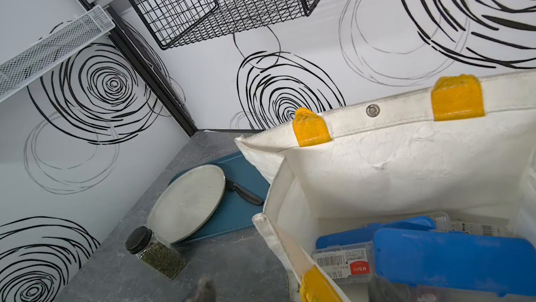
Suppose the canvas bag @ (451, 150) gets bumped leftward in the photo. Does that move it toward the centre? yes
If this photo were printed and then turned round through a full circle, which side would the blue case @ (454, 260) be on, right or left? right
